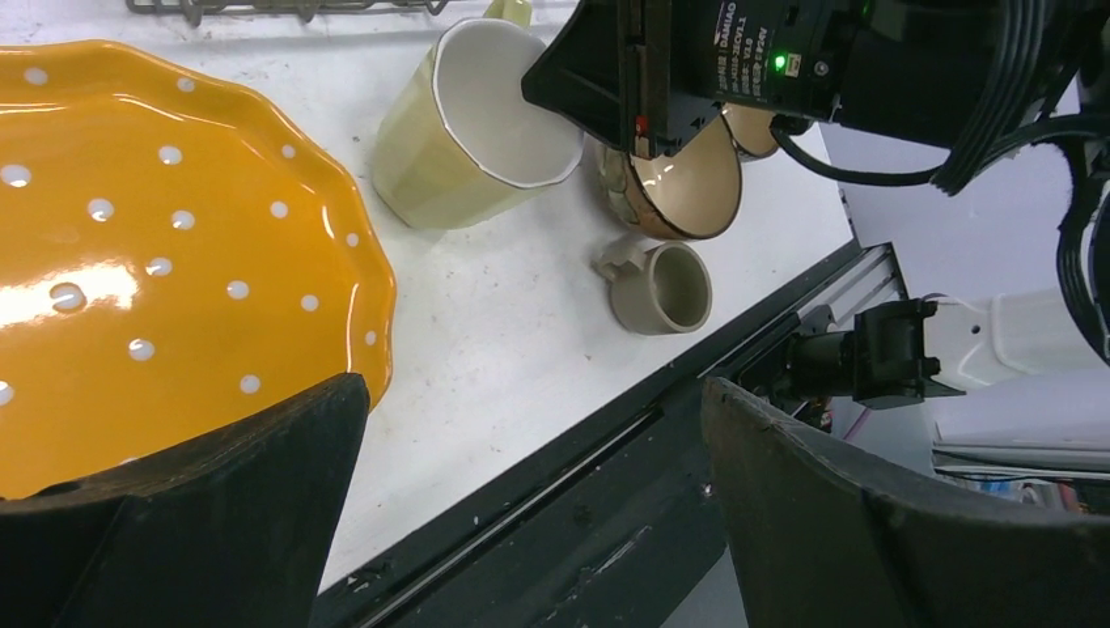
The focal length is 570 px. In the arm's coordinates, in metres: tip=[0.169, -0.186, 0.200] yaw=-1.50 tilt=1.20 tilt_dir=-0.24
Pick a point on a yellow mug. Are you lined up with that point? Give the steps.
Yellow mug: pixel (445, 173)
Where the gripper would land if lowered vertically: (320, 408)
Offset right in the picture ~ 0.024 m
Offset up in the picture ~ 0.111 m
Picture right, in the arm's axes = (cos(yaw), sin(yaw)) = (cos(-1.50), sin(-1.50)) = (0.071, -0.997)
Picture up, in the arm's axes = (-sin(yaw), cos(yaw)) = (0.997, 0.071)
Move = offset right * picture right + offset up * picture up = 0.024 * (0.071, -0.997) + 0.111 * (0.997, 0.071) = (0.112, -0.016) m
Goal = tip + move = (0.169, -0.186) + (0.112, -0.016) = (0.281, -0.202) m
Length of the move = sqrt(0.112**2 + (-0.016)**2) = 0.113 m
Lined up (within 0.02 m)? 0.113 >= 0.02, so no
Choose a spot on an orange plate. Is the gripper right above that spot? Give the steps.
Orange plate: pixel (198, 291)
Where the gripper would land if lowered vertically: (320, 408)
Offset right in the picture ~ -0.067 m
Offset up in the picture ~ 0.044 m
Picture right, in the arm's axes = (cos(yaw), sin(yaw)) = (cos(-1.50), sin(-1.50)) = (0.071, -0.997)
Picture up, in the arm's axes = (-sin(yaw), cos(yaw)) = (0.997, 0.071)
Move = offset right * picture right + offset up * picture up = -0.067 * (0.071, -0.997) + 0.044 * (0.997, 0.071) = (0.039, 0.070) m
Goal = tip + move = (0.169, -0.186) + (0.039, 0.070) = (0.208, -0.116) m
Length of the move = sqrt(0.039**2 + 0.070**2) = 0.080 m
Lined up (within 0.02 m)? 0.080 >= 0.02, so no
